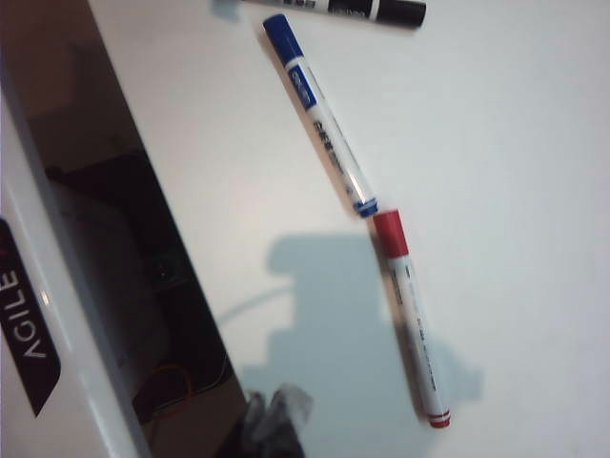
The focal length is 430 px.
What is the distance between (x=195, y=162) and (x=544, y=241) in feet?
0.80

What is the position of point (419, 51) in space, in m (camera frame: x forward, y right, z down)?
(0.300, 0.075, -0.121)

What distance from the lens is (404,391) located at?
0.966ft

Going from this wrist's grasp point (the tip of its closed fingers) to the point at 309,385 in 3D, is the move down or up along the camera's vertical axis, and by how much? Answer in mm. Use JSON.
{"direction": "down", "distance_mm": 69}

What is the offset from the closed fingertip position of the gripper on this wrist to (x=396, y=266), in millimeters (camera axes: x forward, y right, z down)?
(190, 65, -11)

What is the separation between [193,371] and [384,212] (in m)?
0.78

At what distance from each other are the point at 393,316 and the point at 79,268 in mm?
223

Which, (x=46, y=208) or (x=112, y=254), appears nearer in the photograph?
(x=46, y=208)

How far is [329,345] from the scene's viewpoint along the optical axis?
0.29 metres

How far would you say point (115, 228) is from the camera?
2.742ft

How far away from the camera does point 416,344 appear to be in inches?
11.26

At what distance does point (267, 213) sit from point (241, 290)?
2.15 inches

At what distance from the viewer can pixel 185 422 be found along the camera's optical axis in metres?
1.00

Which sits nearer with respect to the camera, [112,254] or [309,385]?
[309,385]

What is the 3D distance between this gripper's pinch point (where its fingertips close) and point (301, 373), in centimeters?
20.5

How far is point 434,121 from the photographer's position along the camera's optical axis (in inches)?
11.78

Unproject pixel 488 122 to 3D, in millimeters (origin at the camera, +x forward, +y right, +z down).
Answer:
(301, 123, -73)

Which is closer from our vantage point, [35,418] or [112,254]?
[35,418]

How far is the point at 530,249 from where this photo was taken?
0.30m

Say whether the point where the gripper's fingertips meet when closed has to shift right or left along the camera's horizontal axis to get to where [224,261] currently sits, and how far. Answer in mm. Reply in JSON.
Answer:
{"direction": "left", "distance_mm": 49}

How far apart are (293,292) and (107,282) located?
475 millimetres

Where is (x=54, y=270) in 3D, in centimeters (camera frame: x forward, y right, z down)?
(28.6, -16.8, 2.8)

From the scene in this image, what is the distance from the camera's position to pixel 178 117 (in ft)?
0.95

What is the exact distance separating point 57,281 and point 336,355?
19.1cm

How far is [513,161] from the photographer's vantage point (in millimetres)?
301
